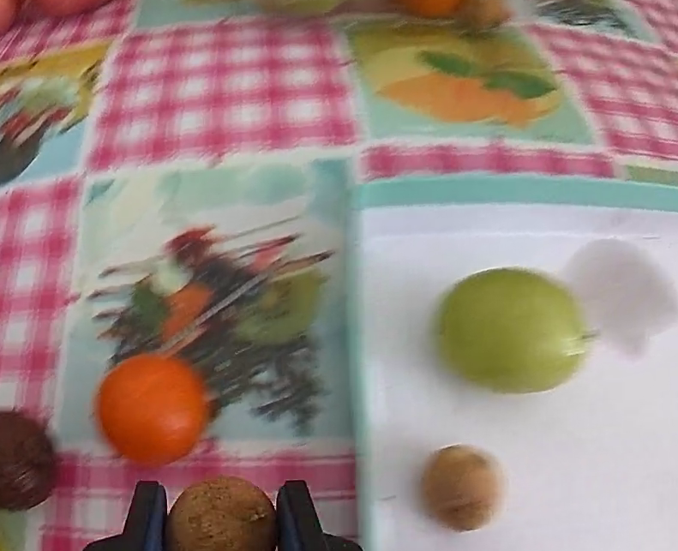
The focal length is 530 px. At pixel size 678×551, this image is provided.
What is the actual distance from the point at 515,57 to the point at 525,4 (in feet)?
0.276

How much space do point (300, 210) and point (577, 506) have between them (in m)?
0.150

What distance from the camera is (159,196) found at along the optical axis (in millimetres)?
211

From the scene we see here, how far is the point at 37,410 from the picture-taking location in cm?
16.6

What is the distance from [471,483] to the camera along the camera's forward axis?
0.458 ft

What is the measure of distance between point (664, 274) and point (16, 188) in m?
0.297

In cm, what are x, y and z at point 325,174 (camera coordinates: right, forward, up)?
(-0.5, 21.6, 4.2)

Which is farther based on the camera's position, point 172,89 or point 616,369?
point 172,89

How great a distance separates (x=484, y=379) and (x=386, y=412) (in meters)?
0.035

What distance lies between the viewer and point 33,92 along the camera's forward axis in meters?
0.250

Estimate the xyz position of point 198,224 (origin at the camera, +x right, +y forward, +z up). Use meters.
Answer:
(-0.055, 0.206, 0.021)

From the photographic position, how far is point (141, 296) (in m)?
0.191

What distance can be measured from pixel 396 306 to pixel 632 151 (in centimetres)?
15.6

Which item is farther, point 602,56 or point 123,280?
point 602,56

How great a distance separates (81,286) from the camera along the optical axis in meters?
0.192

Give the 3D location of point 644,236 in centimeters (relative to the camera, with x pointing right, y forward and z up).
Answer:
(13.8, 20.8, 2.3)

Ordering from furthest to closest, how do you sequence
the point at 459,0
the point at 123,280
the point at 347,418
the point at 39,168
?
the point at 459,0, the point at 39,168, the point at 123,280, the point at 347,418

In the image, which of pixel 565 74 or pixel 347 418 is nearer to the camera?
pixel 347 418

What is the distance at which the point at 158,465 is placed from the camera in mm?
159

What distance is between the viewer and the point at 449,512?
0.140 metres

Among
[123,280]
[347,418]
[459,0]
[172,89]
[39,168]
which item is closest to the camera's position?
[347,418]

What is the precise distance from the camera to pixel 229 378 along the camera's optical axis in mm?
176

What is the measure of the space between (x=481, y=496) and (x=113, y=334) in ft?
0.461
